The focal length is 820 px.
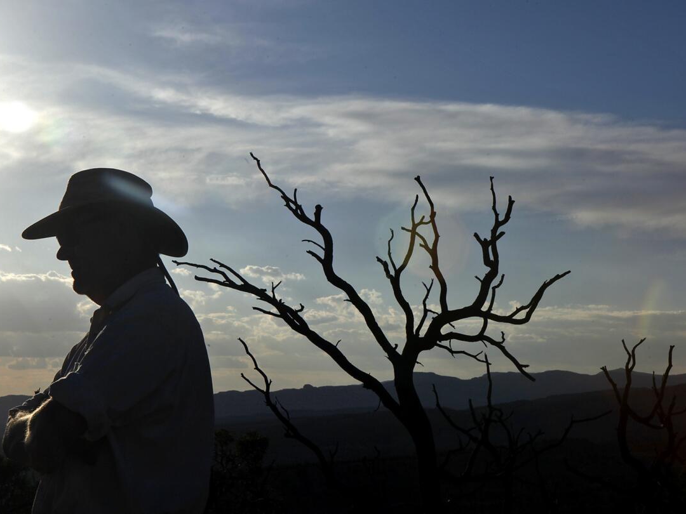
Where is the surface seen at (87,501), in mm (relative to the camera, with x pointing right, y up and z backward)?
(-831, -796, -2651)

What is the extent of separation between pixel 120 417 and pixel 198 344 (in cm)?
39

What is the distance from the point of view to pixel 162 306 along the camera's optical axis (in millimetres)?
2798

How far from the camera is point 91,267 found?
9.91 feet

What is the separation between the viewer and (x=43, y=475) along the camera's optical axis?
2.86 metres

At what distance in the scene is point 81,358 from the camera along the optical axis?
2.85m

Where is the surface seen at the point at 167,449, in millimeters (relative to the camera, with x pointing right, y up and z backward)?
(-595, -653, -2773)

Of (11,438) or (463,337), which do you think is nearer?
(11,438)

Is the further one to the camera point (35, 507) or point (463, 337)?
point (463, 337)

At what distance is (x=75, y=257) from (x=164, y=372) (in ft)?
2.09

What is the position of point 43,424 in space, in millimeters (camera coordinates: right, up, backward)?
(-917, -513, -2494)

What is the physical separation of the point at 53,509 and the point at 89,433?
0.37m

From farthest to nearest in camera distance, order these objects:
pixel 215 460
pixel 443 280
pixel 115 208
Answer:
1. pixel 215 460
2. pixel 443 280
3. pixel 115 208

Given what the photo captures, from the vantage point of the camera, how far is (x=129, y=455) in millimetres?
2692

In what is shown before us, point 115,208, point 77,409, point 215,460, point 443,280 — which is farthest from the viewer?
point 215,460

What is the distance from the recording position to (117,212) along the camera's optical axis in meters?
3.06

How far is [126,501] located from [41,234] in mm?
1116

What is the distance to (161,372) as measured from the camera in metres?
2.71

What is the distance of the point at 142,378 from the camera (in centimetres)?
266

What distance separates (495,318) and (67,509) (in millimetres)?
2620

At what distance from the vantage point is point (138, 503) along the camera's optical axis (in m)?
2.64

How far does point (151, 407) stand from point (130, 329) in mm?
274
